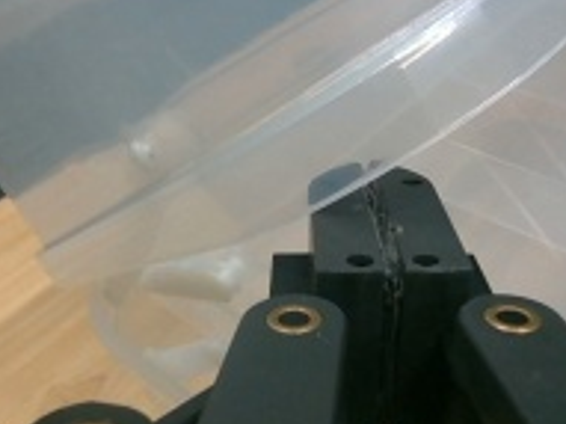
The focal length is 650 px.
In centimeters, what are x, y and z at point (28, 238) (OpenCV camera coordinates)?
(-15.9, 1.7, 41.3)

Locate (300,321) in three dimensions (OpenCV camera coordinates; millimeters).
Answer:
(2, 13, 78)

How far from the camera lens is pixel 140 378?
31.6cm

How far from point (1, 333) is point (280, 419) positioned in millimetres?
335

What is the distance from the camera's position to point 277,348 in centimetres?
7.0

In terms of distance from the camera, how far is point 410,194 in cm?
10.4

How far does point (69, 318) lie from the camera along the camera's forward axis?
35.5 centimetres

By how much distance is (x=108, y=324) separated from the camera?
1.086 feet

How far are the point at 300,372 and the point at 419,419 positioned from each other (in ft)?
0.095

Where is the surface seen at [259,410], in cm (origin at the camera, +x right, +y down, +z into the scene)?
(-0.2, 1.9, 6.1)

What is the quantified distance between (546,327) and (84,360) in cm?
29.7

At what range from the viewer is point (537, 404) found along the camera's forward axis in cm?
5.9

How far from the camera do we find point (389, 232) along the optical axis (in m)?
0.095

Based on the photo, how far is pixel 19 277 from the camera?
0.387 metres

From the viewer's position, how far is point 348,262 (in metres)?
0.087
